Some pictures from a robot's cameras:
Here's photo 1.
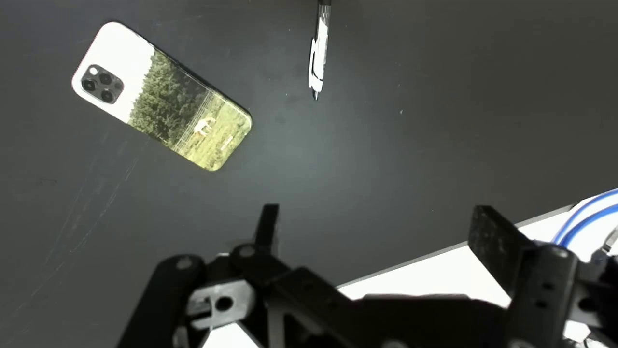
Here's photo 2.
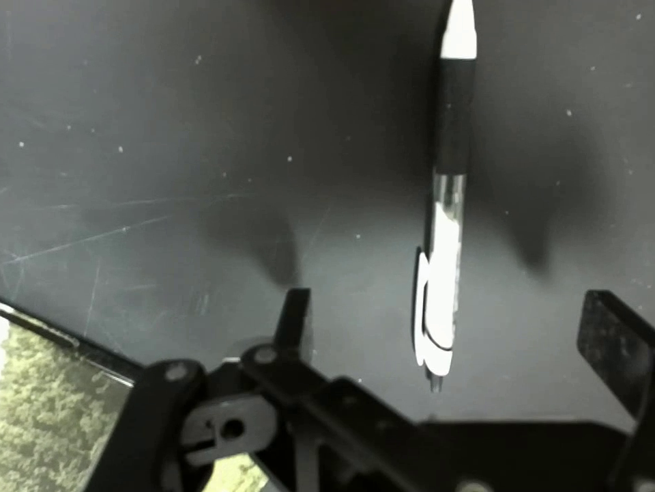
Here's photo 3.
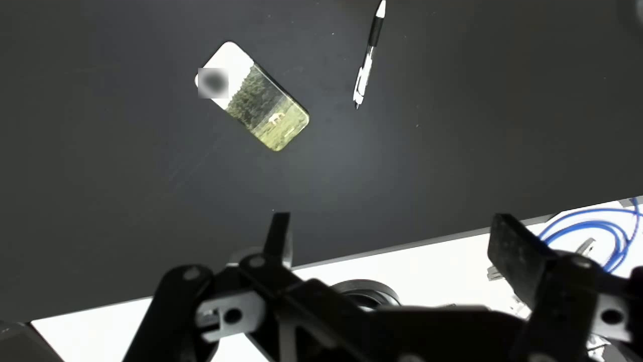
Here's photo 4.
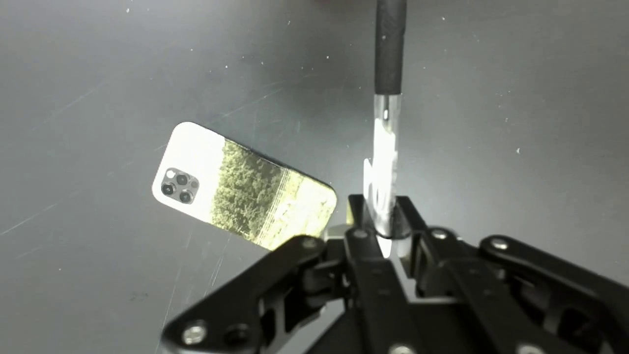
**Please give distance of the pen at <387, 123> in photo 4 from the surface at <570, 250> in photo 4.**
295 mm

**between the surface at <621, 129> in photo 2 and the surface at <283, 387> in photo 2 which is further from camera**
the surface at <621, 129> in photo 2

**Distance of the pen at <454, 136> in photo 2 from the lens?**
157 mm

